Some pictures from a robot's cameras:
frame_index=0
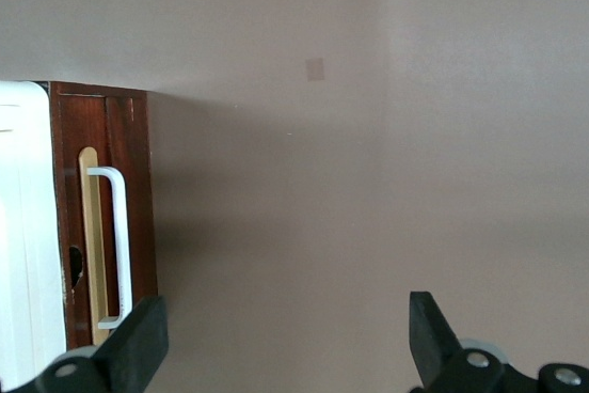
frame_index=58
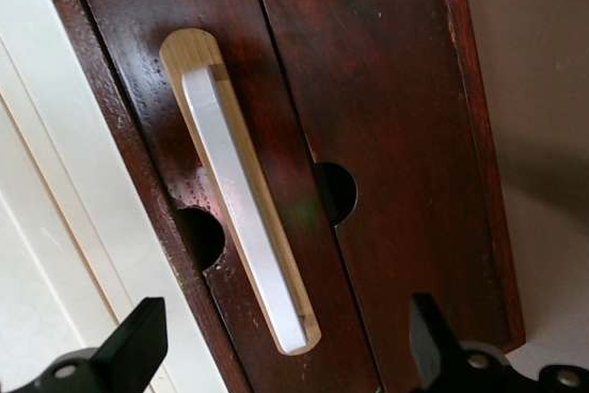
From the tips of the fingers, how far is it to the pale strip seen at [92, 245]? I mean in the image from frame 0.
I'd put it at 0.333 m.
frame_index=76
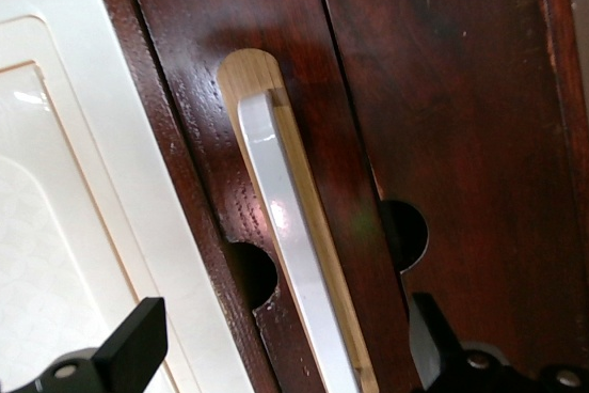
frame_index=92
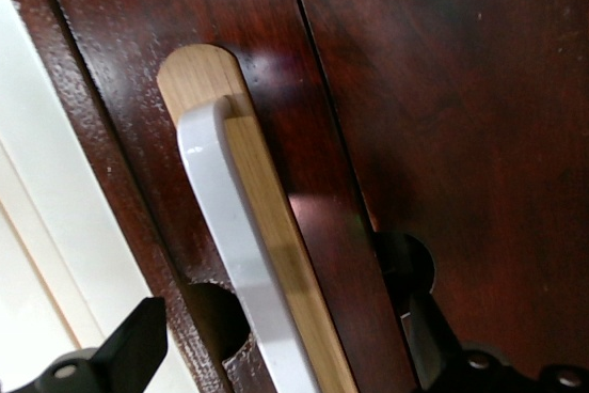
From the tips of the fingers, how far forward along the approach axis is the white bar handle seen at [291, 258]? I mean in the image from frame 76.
0.018 m ahead.
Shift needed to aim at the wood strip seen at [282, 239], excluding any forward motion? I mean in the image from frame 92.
I'd say 0.001 m left and 0.018 m up.
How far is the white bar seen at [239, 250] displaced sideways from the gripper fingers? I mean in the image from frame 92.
Should be 0.013 m left.
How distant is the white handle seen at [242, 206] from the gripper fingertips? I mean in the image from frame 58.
It measures 0.052 m.
